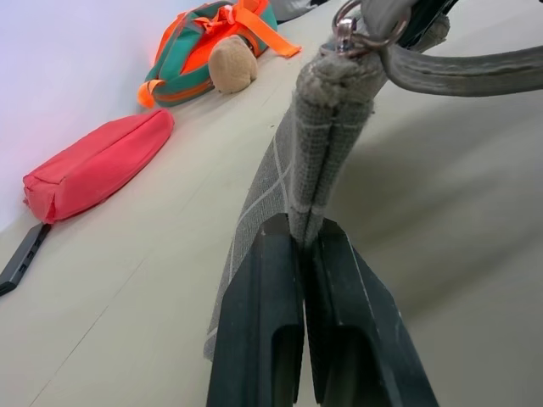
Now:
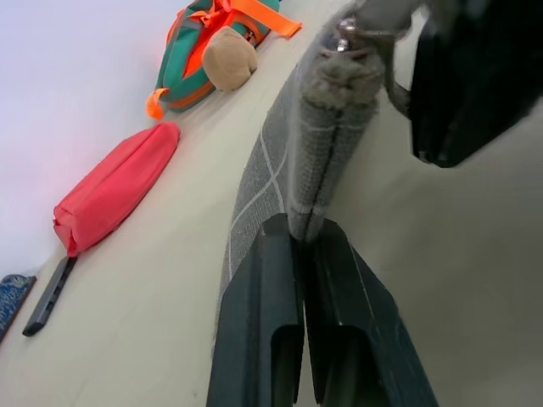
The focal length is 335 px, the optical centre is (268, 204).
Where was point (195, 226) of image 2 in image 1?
[206, 199]
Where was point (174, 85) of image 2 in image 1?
[170, 78]
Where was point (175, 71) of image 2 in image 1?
[173, 66]
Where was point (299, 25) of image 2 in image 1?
[299, 49]
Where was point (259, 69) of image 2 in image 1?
[258, 79]
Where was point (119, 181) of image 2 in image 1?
[114, 155]
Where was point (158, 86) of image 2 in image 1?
[151, 77]
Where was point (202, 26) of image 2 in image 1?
[203, 31]
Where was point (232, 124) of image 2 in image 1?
[233, 121]
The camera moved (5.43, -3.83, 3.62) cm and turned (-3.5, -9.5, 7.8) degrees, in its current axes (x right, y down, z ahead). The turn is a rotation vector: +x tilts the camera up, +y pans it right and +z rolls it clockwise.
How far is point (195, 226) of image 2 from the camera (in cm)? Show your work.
Match in image 1: (206, 199)
Lens distortion: small
Without the rotation = (206, 199) rotated by (3.5, 9.5, -7.8) degrees = (261, 183)
Parallax in x = 261 - 195 = 66 px
Pixels from centre = 261 - 268 = -7 px
Depth = (focal length * move right - pixels from centre * move ahead) / parallax = (335 * 5.43 - (-7) * 3.62) / 66 = (1819.05 - (-25.34)) / 66 = 1844.39 / 66 = 27.9 cm
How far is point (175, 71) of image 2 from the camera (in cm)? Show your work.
Match in image 1: (173, 66)
Lens distortion: small
Without the rotation = (173, 66) rotated by (3.5, 9.5, -7.8) degrees = (210, 58)
Parallax in x = 210 - 175 = 35 px
Pixels from centre = 210 - 268 = -58 px
Depth = (focal length * move right - pixels from centre * move ahead) / parallax = (335 * 5.43 - (-58) * 3.62) / 35 = (1819.05 - (-209.96)) / 35 = 2029.01 / 35 = 58.0 cm
